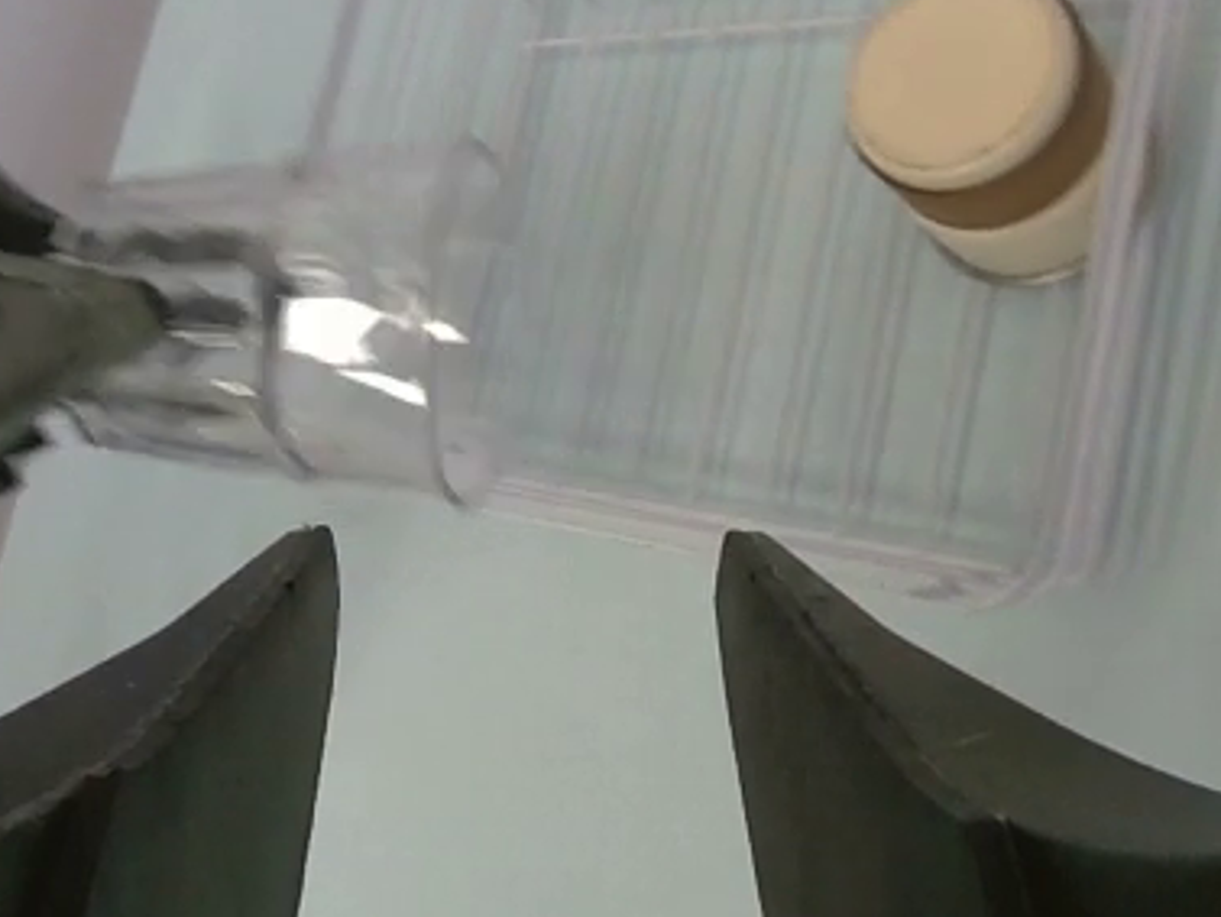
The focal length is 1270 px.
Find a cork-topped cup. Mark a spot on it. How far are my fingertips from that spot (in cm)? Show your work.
Where the fingertips would meet: pixel (525, 553), depth: about 14.9 cm
Cork-topped cup: pixel (979, 111), depth: about 33.9 cm
Ahead = object depth - fingertip depth = 33.9 - 14.9 = 19.0 cm
Right of the fingertips: about 12.0 cm
Down from the fingertips: about -9.7 cm
Total distance = sqrt(ahead^2 + right^2 + down^2) = sqrt(19.0^2 + 12.0^2 + (-9.7)^2) = 24.5 cm
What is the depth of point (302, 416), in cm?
26.4
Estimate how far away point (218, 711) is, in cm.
9.5
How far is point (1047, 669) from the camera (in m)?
0.397
